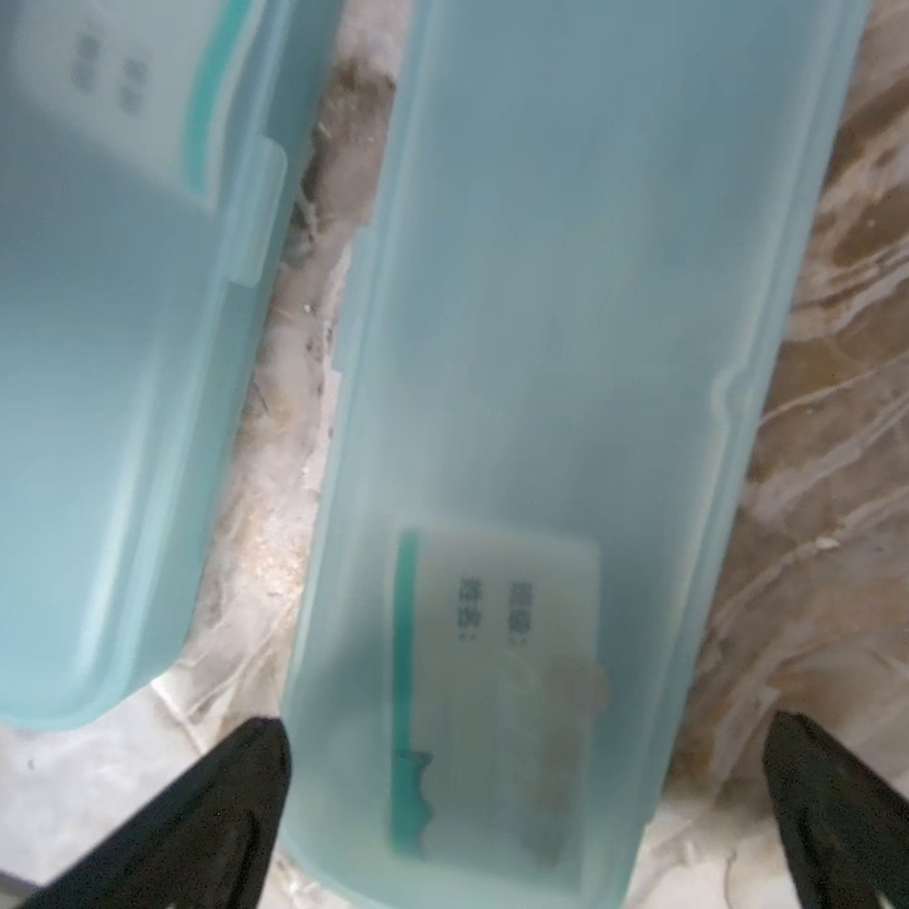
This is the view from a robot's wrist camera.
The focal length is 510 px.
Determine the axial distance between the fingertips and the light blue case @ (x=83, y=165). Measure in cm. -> Close to 4.4 cm.
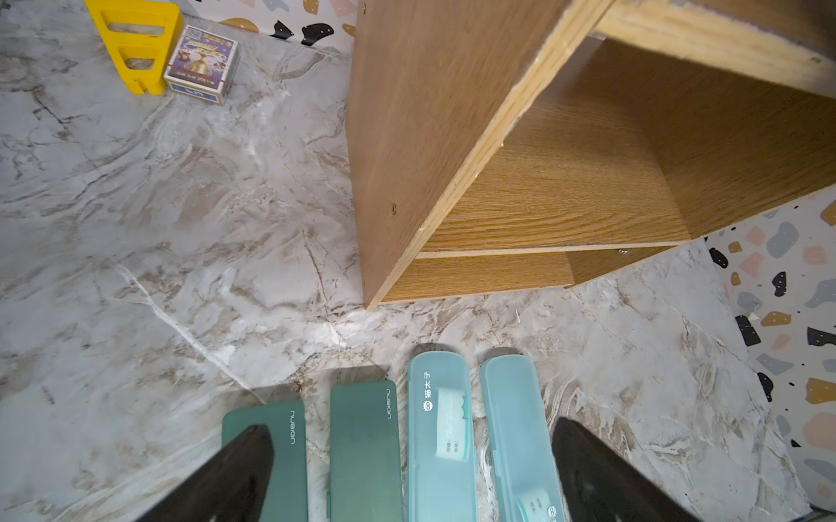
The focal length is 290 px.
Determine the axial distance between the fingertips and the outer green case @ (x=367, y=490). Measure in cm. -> Close to 9.7 cm.
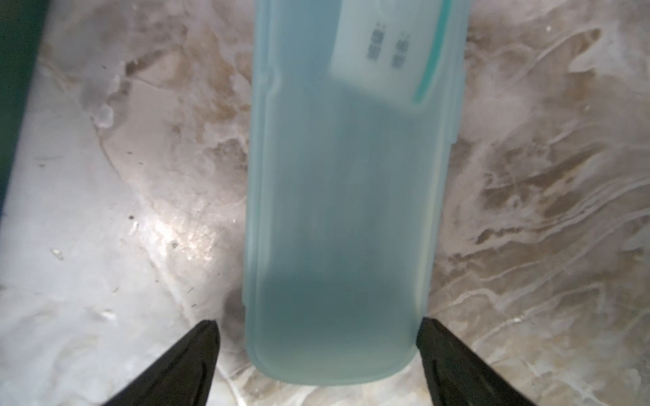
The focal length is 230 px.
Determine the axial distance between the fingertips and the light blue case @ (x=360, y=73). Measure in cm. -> Close to 4.3 cm.
